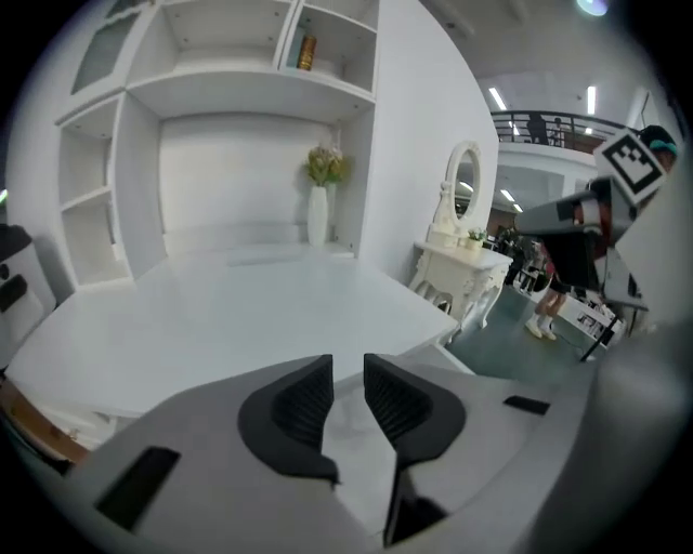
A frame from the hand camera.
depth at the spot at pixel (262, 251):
503 mm
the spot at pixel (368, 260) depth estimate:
910 mm
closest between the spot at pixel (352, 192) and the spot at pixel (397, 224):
The spot at pixel (352, 192)
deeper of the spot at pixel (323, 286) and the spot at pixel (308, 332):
The spot at pixel (323, 286)
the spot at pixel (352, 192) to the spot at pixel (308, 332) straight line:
495 mm
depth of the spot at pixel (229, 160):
423 mm
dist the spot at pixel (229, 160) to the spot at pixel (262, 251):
357 mm
